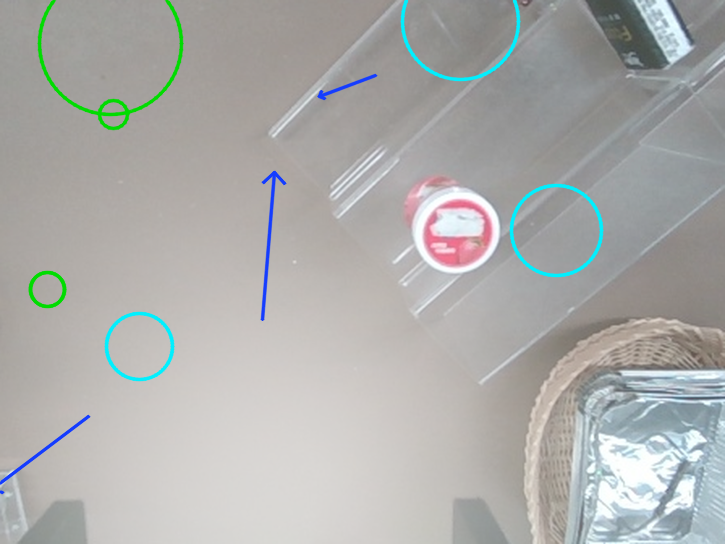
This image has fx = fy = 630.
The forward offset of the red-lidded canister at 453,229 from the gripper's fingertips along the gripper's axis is 25.5 centimeters.
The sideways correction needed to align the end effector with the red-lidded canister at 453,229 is 9.9 centimeters right.
